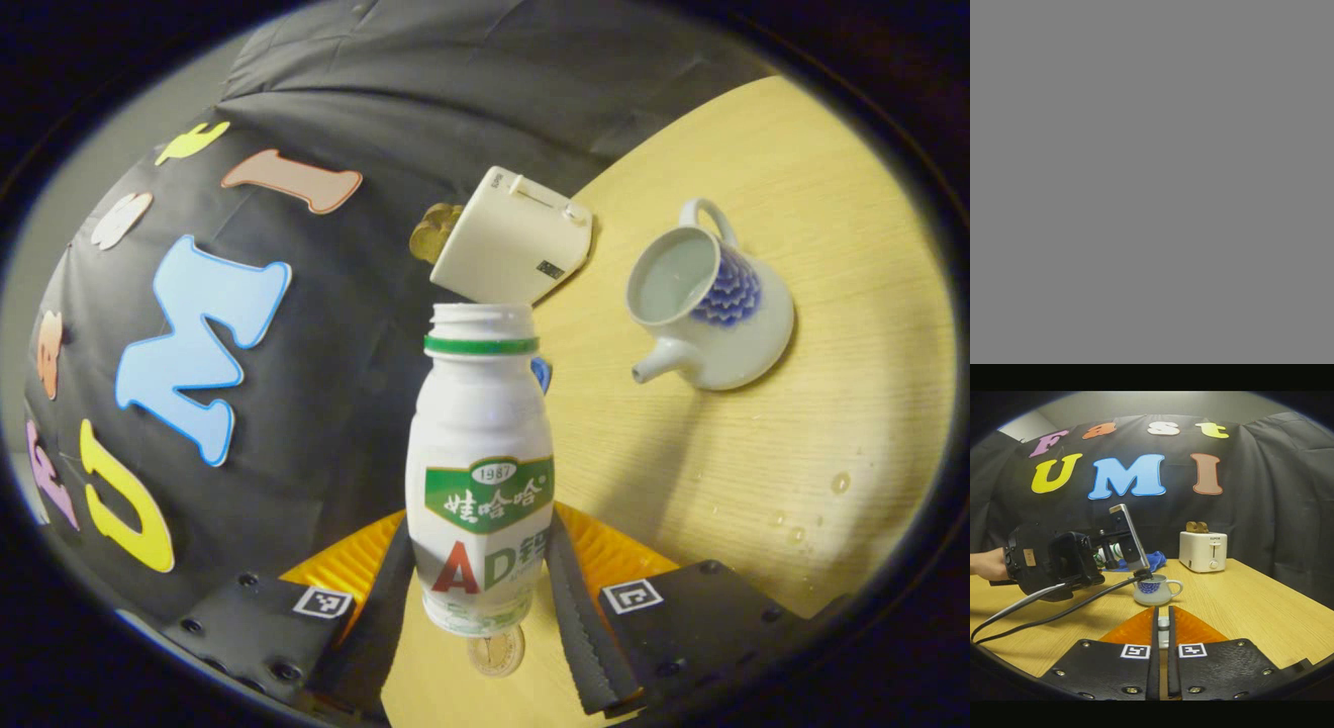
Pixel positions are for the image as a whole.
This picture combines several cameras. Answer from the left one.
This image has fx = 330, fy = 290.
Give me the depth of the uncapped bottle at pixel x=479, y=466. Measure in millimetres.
About 87 millimetres.
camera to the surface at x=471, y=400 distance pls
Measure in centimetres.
About 9.1 centimetres.
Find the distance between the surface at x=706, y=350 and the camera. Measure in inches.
About 6.1 inches.
